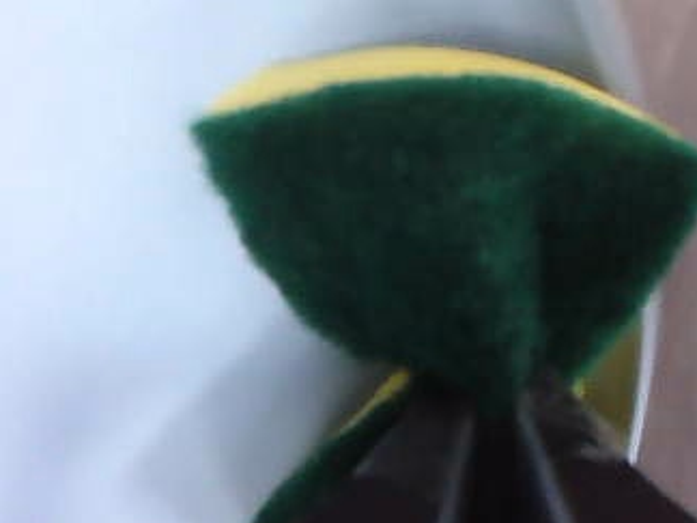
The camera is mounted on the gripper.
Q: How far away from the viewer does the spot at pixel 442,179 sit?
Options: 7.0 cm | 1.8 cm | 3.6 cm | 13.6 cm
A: 13.6 cm
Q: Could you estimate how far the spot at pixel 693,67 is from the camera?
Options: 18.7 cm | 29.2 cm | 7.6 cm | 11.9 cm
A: 29.2 cm
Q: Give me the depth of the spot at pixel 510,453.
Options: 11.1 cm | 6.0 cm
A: 11.1 cm
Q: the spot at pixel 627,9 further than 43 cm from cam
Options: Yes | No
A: No
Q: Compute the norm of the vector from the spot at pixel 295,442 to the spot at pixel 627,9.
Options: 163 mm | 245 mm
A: 163 mm
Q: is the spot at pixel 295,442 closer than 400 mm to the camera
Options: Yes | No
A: Yes
